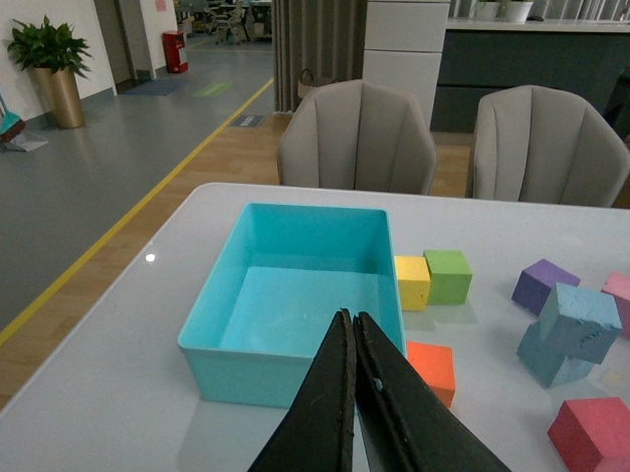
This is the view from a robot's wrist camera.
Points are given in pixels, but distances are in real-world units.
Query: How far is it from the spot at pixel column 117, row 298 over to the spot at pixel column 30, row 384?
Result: approx. 16.4 cm
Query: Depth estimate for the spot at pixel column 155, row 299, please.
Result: approx. 61.6 cm
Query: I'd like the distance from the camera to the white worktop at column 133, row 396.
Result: approx. 47.0 cm
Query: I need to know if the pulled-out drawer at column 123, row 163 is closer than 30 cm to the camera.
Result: The camera can't see the pulled-out drawer from here.
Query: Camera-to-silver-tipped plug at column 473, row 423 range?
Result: No silver-tipped plug in view, so I can't say.
